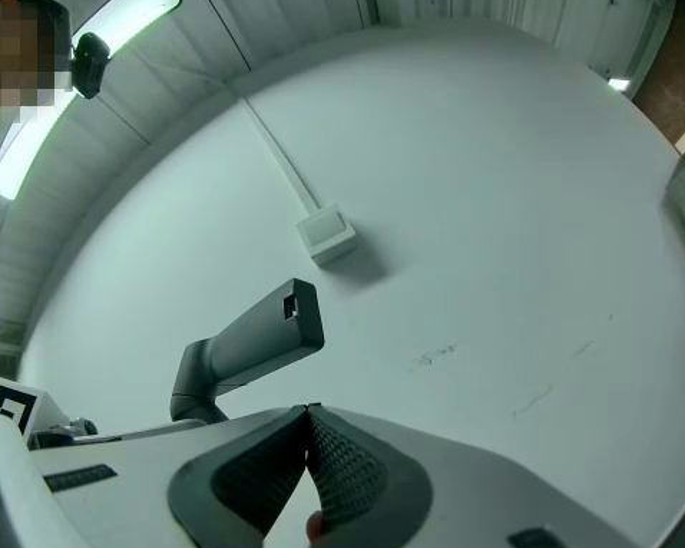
Input: How far is the spot seen at [248, 342] from me, looking through this camera?
Output: Estimated at 0.120 m.
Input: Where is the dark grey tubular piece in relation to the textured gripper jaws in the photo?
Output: The dark grey tubular piece is above and to the left of the gripper jaws.
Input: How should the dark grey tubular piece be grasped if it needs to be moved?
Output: Firmly around its middle
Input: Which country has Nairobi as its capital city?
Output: Kenya
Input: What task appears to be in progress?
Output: Possibly operating a wall switch
